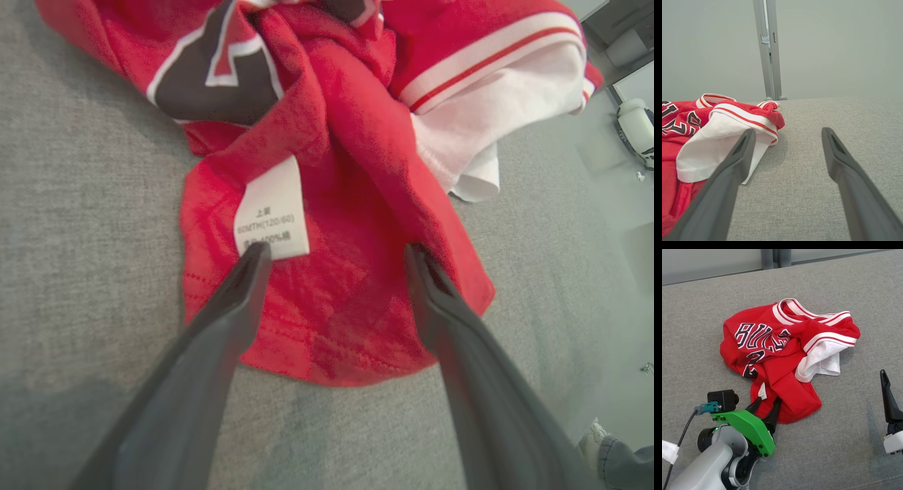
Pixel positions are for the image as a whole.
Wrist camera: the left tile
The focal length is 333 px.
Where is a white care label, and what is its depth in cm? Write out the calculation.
Position in the image: (272, 208)
Edges: (263, 174), (274, 260)
Apparent size = √((274 − 263)² + (260 − 174)²) = 87 px
True size ≈ 2.9 cm
Distance = focal length × true size / apparent size = 333 × 2.9 / 87 = 11.1 cm
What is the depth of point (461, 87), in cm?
15.1
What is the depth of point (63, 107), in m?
0.101
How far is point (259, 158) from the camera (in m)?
0.107
